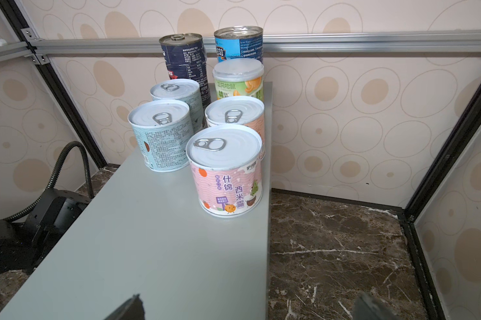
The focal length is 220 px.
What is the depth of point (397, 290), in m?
0.503
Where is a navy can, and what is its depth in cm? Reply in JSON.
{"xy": [183, 58], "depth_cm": 36.4}
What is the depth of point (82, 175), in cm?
88.6
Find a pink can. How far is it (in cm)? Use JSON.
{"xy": [227, 179], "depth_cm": 19.6}
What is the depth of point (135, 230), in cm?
22.0
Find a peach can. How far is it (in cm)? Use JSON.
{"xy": [235, 115], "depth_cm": 26.1}
